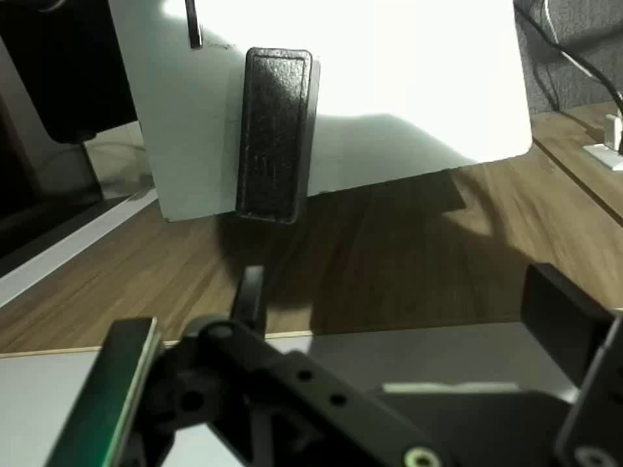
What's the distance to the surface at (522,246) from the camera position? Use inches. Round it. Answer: 23 in
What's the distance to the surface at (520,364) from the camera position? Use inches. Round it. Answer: 16 in
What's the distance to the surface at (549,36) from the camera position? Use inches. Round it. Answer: 44 in
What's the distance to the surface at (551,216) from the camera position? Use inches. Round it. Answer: 25 in
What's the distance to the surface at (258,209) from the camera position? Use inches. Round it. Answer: 14 in
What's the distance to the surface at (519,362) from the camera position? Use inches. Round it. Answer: 16 in
